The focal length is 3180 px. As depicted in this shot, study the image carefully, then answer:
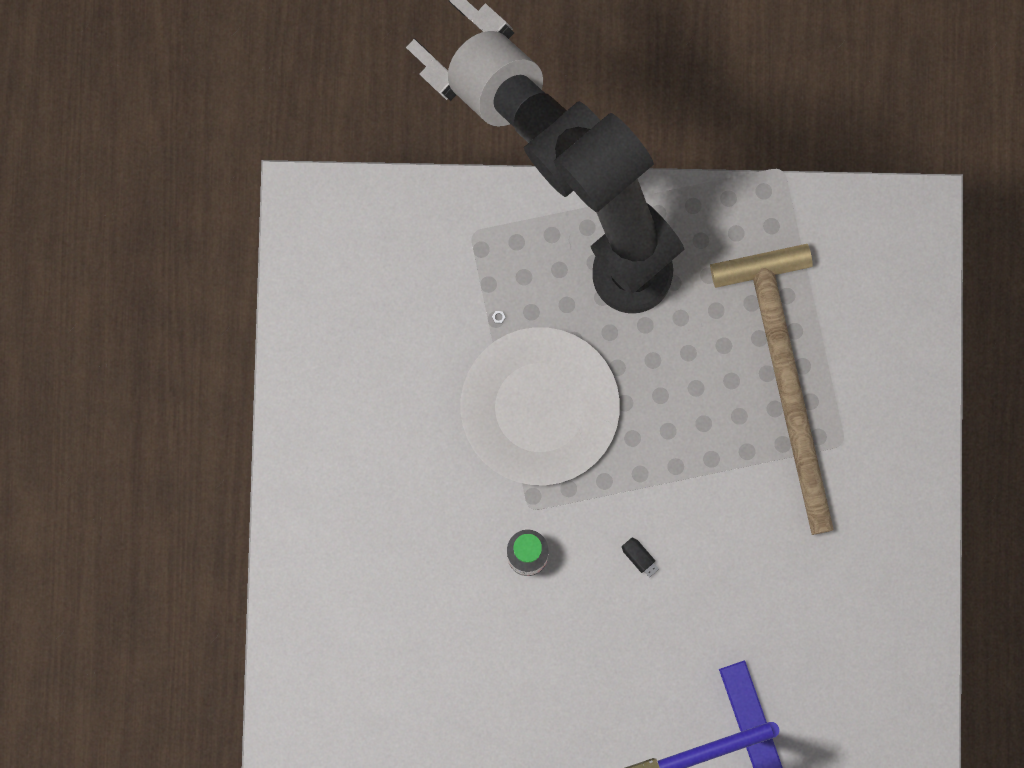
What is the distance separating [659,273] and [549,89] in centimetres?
91.4

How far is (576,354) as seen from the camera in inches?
138.16

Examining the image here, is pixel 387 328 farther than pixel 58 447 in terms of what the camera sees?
No

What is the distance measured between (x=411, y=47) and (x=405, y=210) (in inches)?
8.27

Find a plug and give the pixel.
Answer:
[639, 557]

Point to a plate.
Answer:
[540,406]

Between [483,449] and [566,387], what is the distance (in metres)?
0.12

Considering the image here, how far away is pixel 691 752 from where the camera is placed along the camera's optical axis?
323.8 cm

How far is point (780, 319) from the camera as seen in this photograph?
3.50 m

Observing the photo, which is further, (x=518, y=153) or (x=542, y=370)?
(x=518, y=153)

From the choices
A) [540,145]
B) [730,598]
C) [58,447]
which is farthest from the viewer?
[58,447]

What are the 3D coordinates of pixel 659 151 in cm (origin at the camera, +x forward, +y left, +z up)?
(434.8, -20.2, 31.8)

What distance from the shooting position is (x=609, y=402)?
350.0 cm

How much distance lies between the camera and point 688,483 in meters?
3.50

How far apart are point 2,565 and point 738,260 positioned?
126.8 centimetres

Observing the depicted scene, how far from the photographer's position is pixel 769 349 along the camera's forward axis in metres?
3.51

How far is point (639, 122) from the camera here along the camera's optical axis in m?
4.35

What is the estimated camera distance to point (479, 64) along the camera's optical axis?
3.32 meters

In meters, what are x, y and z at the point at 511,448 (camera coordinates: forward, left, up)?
(3.502, 0.001, -0.071)
